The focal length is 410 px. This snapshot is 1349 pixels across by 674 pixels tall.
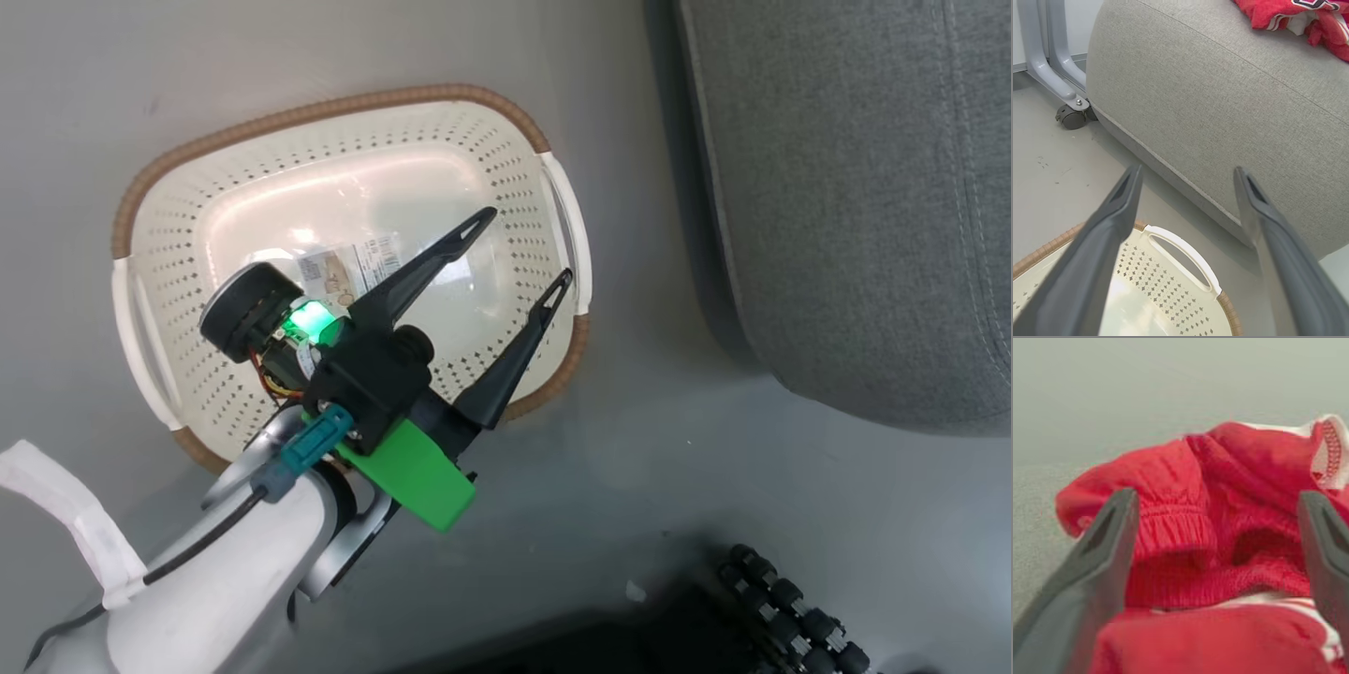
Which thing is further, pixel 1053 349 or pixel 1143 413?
pixel 1143 413

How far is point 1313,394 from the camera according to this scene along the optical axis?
29.12 inches

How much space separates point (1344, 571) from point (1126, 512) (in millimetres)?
53

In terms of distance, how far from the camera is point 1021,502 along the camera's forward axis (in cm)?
29.0

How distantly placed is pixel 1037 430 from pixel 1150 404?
16.8cm

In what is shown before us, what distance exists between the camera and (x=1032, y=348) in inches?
20.11

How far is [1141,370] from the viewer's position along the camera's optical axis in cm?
58.3

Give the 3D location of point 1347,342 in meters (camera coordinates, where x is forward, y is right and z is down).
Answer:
(0.700, 0.299, -0.294)

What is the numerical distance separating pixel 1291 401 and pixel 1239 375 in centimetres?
13.3

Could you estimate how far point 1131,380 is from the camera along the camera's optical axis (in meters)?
0.587

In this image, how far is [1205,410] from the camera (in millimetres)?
666

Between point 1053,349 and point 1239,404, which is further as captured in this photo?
point 1239,404

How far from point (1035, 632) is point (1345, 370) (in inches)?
31.26

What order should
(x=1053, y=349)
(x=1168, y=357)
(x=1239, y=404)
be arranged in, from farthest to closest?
(x=1239, y=404)
(x=1168, y=357)
(x=1053, y=349)

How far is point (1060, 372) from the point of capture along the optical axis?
542 millimetres

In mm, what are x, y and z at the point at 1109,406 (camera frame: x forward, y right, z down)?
(598, -105, -145)

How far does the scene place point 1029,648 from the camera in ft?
0.228

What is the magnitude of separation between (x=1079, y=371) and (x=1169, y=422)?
16.3 centimetres

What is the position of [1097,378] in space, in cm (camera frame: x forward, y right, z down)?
(56.6, -11.8, -17.8)

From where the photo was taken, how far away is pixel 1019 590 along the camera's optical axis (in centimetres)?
22.6

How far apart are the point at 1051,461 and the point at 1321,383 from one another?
492mm

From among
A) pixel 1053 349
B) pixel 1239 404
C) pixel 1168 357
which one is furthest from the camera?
pixel 1239 404
